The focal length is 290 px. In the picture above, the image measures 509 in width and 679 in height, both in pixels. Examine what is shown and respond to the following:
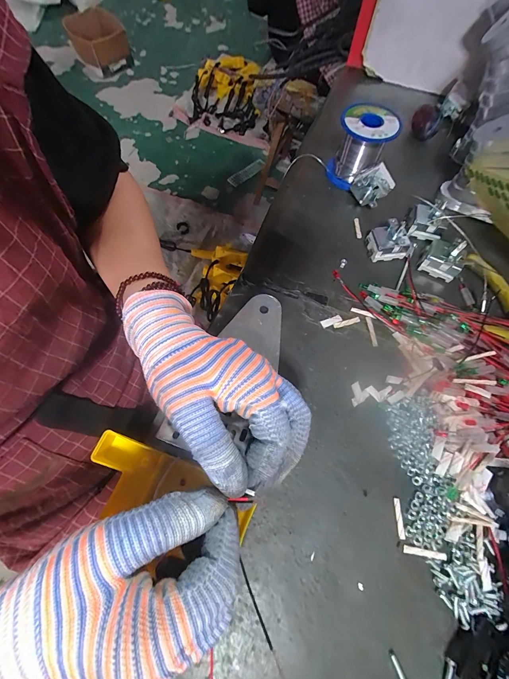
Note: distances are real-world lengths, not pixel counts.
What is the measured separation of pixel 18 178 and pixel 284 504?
0.953 ft

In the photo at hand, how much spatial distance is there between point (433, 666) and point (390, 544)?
0.237 ft

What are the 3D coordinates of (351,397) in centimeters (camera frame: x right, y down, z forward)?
(8.8, 5.3, 26.2)

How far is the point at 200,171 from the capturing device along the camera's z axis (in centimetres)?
150.2

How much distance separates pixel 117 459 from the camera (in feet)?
0.739

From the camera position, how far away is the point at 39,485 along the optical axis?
281 mm

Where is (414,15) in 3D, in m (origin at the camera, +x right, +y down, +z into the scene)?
(0.242, -0.488, 0.436)

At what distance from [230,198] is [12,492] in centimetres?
146.0

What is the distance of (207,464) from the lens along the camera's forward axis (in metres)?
0.160

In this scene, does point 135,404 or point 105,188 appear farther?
point 135,404

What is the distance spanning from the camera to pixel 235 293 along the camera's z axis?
0.301m

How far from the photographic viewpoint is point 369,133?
310mm

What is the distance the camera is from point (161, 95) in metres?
1.717

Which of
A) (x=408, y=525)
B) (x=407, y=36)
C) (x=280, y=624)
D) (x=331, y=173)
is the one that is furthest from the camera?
(x=407, y=36)

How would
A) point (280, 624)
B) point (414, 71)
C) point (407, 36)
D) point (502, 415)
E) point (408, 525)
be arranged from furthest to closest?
1. point (414, 71)
2. point (407, 36)
3. point (502, 415)
4. point (408, 525)
5. point (280, 624)

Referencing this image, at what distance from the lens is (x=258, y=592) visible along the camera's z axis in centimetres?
20.9

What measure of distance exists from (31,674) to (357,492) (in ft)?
0.693

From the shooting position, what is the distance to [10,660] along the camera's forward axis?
0.397ft

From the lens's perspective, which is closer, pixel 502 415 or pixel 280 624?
pixel 280 624

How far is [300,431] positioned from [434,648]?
7.21 inches

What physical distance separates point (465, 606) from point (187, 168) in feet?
5.715

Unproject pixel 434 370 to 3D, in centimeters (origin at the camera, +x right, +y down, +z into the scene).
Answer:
(16.7, 2.9, 26.8)

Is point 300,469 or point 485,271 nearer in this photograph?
point 300,469
